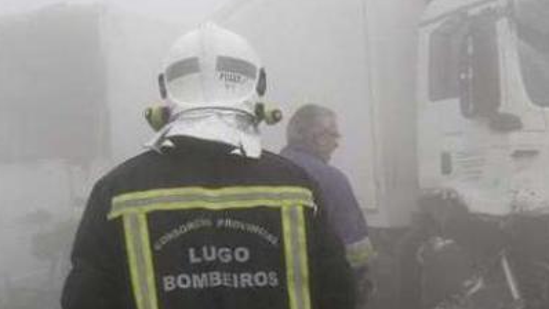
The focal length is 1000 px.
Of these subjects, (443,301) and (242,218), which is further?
(443,301)

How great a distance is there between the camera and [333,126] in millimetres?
5747

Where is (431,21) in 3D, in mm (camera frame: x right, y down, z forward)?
(1221, -1043, 7794)

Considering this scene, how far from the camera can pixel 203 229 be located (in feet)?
8.07

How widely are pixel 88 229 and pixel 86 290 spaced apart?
0.49 feet

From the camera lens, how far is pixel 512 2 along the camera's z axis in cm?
692

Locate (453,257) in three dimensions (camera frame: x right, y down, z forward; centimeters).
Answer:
(126, 73, 698)

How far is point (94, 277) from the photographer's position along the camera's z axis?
252 cm

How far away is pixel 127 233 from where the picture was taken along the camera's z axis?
97.9 inches

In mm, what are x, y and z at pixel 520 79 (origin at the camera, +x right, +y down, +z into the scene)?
(1697, -524, 6808)

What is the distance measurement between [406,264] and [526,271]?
5.36ft

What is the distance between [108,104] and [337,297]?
32.4 feet

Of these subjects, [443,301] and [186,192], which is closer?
[186,192]

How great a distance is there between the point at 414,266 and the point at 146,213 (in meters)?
5.76

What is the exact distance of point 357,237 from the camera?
5.56m

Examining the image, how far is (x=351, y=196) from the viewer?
5.56 metres

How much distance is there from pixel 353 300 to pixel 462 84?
14.7 ft

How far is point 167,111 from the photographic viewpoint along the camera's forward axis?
275 cm

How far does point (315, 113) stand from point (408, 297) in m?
3.07

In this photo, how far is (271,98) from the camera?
11.1 m
